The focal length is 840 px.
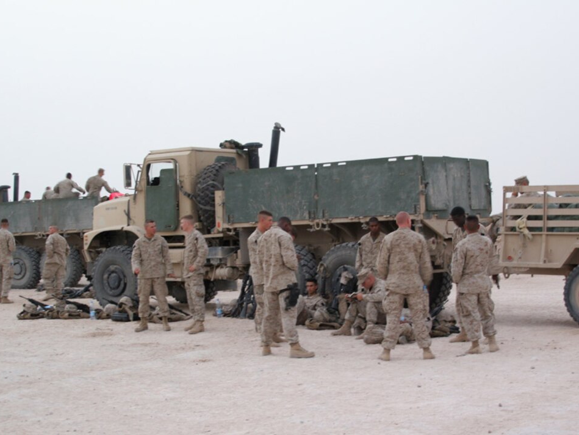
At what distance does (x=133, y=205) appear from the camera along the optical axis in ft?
50.3

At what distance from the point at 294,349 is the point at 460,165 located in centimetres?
461

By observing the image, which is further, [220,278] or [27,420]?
[220,278]

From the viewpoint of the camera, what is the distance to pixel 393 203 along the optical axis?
11.9m

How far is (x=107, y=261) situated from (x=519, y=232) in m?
7.32

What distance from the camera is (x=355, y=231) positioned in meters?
12.9

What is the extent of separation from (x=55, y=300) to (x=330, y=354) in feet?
27.0

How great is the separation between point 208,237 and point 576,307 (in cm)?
616

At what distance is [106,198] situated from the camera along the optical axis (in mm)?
20158

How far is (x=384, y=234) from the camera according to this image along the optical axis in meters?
11.7

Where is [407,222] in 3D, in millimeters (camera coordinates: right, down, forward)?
(1274, 50, 9067)

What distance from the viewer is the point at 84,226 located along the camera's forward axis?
20562 mm

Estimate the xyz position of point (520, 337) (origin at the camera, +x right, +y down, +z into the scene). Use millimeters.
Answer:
(2841, 1477, 10330)

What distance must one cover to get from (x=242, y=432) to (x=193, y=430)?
1.23 feet

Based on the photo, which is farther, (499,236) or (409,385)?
(499,236)

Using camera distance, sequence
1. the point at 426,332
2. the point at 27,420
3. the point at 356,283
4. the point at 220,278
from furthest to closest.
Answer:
the point at 220,278 > the point at 356,283 > the point at 426,332 > the point at 27,420

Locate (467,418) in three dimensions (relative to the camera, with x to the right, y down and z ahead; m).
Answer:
(1.30, 1.46, 6.11)

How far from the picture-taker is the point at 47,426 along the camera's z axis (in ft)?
20.9

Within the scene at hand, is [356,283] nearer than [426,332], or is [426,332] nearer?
[426,332]

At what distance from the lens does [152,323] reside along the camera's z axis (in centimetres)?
1320

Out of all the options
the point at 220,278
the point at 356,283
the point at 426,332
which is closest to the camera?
the point at 426,332

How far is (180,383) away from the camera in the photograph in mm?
7922

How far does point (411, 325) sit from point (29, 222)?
14080mm
